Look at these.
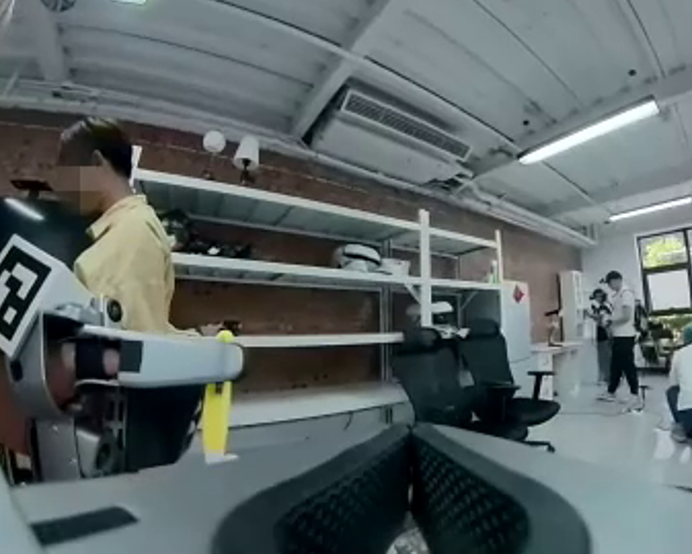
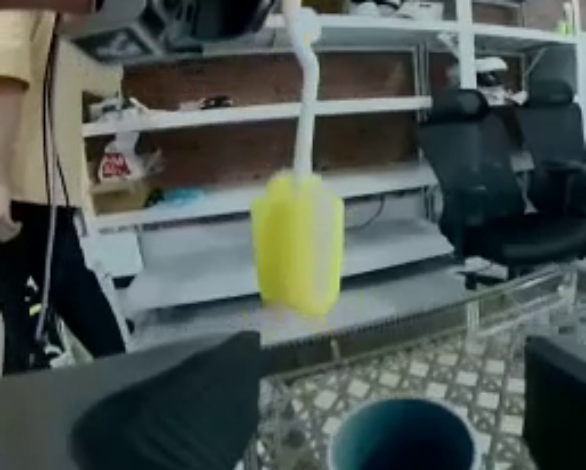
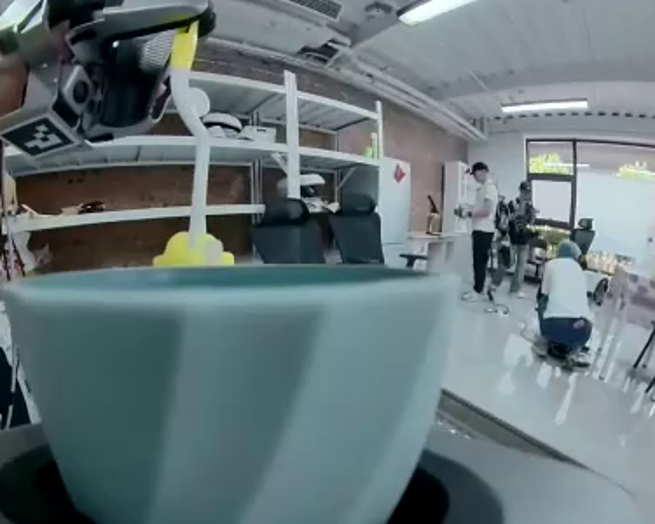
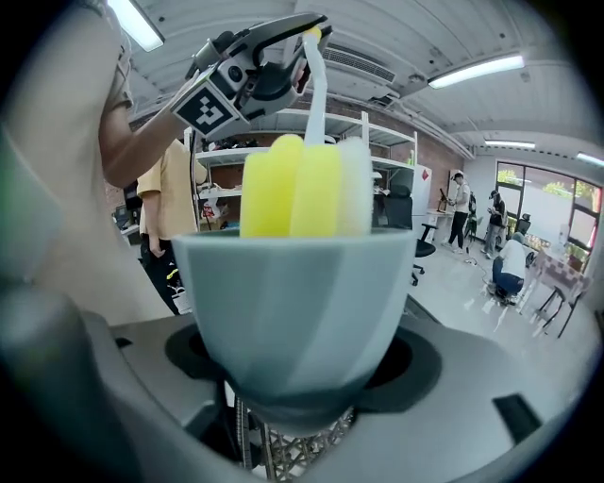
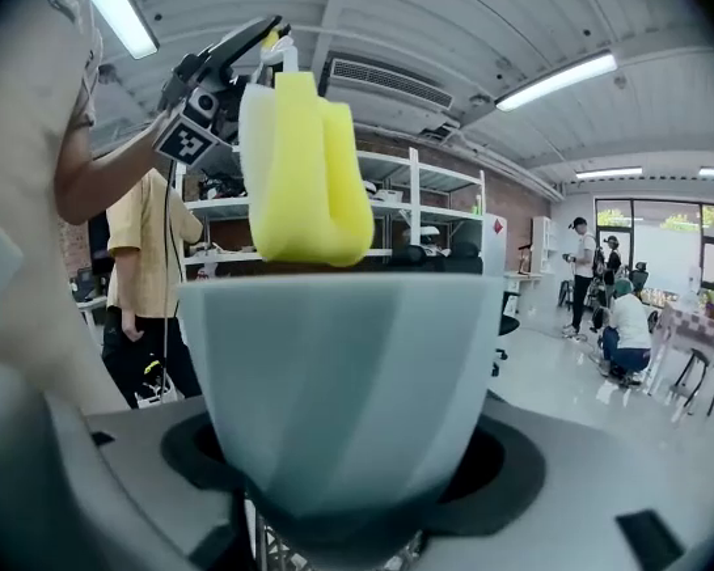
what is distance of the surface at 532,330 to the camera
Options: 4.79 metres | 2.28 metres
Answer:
2.28 metres
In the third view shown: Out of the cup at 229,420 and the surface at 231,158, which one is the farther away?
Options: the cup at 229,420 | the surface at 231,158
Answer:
the surface at 231,158
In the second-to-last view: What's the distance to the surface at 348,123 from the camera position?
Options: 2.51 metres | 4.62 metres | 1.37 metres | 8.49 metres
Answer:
1.37 metres
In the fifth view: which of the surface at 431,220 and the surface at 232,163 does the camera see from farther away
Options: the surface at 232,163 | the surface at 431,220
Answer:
the surface at 431,220
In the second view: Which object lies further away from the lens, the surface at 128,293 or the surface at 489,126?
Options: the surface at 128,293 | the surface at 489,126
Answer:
the surface at 128,293
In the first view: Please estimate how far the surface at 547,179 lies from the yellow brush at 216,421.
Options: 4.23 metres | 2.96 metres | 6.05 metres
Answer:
4.23 metres
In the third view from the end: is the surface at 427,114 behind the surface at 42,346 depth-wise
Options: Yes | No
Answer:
Yes
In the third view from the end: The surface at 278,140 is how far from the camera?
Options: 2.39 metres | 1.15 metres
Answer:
2.39 metres
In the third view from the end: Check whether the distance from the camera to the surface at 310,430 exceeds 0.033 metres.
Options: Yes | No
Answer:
Yes
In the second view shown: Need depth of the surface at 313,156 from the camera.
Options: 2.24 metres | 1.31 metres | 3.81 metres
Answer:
2.24 metres
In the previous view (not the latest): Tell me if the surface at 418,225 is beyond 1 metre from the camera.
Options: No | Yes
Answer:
Yes
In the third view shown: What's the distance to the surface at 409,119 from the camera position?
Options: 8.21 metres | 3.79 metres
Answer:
3.79 metres
